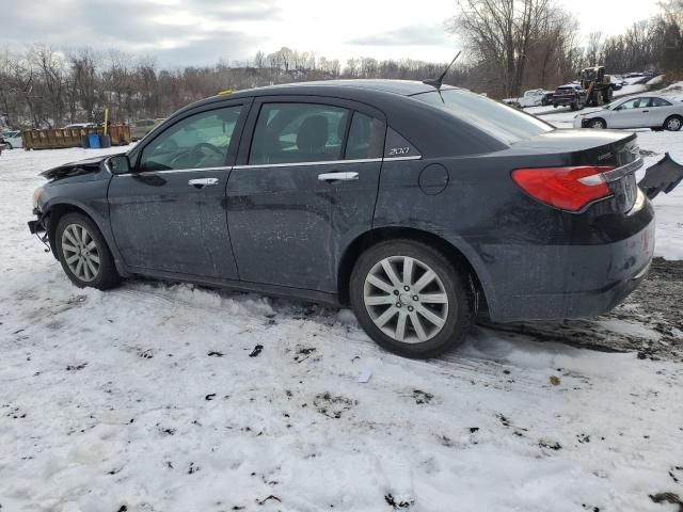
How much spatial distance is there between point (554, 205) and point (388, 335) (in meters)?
1.27

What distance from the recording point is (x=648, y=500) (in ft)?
6.86

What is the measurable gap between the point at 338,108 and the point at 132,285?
8.95 ft

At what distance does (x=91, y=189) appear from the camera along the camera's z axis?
4.48m

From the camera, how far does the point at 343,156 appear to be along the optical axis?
3262 mm

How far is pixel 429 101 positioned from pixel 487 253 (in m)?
1.09

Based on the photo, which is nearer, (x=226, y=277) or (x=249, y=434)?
(x=249, y=434)

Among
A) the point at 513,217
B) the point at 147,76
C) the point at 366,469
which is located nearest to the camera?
the point at 366,469

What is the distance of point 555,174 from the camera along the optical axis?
2.67m

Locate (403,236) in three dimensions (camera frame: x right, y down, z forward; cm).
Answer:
(38, -12, 314)

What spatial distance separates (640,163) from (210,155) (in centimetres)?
289

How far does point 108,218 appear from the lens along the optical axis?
4.40 meters

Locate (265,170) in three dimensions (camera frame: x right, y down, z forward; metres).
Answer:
(-0.52, -0.59, 3.54)

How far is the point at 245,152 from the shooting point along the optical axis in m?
3.67

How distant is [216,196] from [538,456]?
8.62 feet

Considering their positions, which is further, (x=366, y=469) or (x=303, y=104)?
(x=303, y=104)

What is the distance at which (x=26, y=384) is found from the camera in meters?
3.19

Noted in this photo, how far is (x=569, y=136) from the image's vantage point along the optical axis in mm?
3287

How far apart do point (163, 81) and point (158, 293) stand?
81.5m

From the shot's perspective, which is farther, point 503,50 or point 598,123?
point 503,50

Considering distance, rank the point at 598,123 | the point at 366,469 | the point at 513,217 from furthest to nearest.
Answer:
the point at 598,123 → the point at 513,217 → the point at 366,469

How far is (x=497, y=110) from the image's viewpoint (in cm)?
376

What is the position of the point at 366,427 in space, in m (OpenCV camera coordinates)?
(0.13, 0.88, 2.65)
